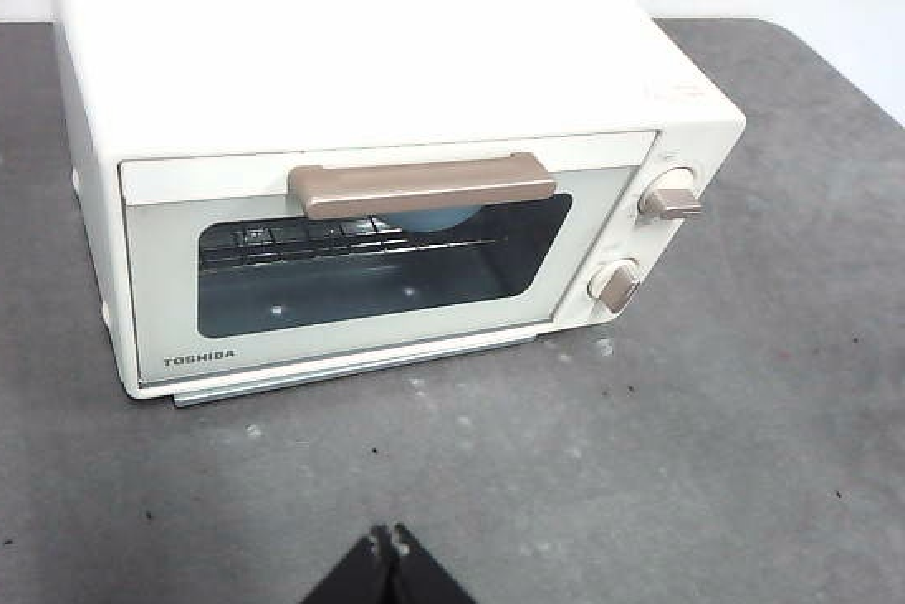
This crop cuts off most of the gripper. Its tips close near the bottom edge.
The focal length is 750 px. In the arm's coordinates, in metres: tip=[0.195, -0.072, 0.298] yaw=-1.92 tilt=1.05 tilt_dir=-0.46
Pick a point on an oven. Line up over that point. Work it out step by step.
Oven: pixel (376, 199)
Where the gripper would land: below the image
Gap right in the image ≈ 0.012 m
Gap up in the image ≈ 0.235 m
Image right, in the arm's axes = (cos(yaw), sin(yaw)) = (cos(-1.92), sin(-1.92)) = (-0.342, -0.940)
Image up, in the arm's axes = (-sin(yaw), cos(yaw)) = (0.940, -0.342)
Move = gap right * image right + gap up * image up = 0.012 * (-0.342, -0.940) + 0.235 * (0.940, -0.342) = (0.217, -0.092) m
Goal = tip + move = (0.195, -0.072) + (0.217, -0.092) = (0.412, -0.164) m
Distance to move = sqrt(0.217^2 + (-0.092)^2) = 0.236 m
Lined up before moving (within 0.02 m)? 0.236 >= 0.02, so no
